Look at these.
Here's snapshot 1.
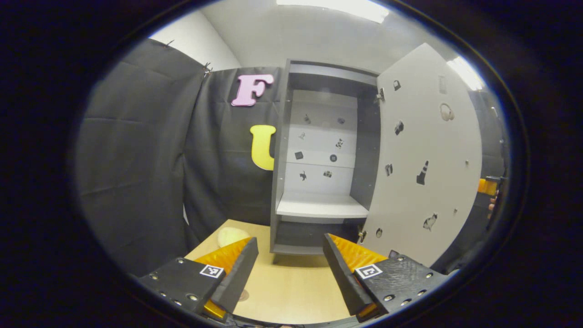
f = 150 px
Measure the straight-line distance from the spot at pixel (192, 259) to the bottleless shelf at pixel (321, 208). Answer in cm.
70.6cm.

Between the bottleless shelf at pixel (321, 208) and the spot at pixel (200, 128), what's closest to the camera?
The bottleless shelf at pixel (321, 208).

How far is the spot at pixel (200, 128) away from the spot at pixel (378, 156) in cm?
115.0cm.

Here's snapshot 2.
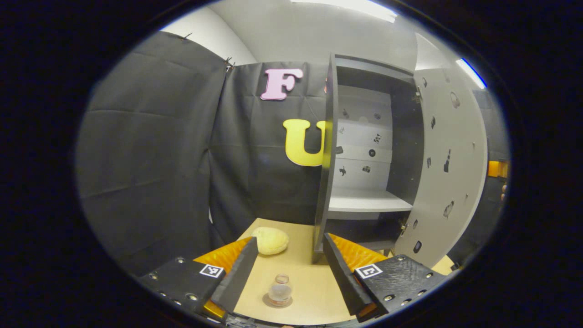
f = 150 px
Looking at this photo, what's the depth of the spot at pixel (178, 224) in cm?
64.7cm.

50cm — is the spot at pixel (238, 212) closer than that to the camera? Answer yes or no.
No.

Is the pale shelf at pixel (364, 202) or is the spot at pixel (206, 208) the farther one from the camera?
The spot at pixel (206, 208).

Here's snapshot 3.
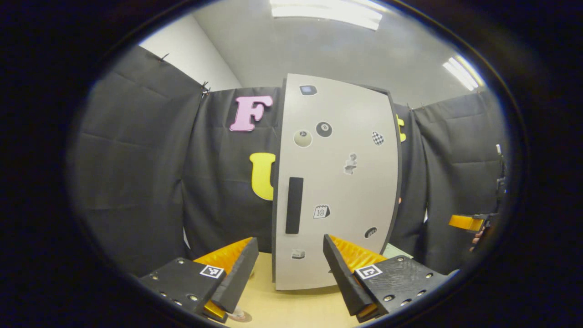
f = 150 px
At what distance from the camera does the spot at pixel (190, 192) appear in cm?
79.2cm.

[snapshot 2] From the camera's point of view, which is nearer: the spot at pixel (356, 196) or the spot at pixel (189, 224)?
The spot at pixel (356, 196).

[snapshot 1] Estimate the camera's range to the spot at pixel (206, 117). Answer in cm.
92.7cm.

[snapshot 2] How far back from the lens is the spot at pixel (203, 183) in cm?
89.5cm.

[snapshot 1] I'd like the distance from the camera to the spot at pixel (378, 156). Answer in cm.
50.5cm.

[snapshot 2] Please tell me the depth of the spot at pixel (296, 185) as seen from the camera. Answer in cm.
95.5cm.

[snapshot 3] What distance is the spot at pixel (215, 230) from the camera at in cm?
78.4cm.

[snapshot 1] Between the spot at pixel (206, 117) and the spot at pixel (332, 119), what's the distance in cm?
90.7cm.

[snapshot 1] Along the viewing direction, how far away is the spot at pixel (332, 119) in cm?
80.3cm.

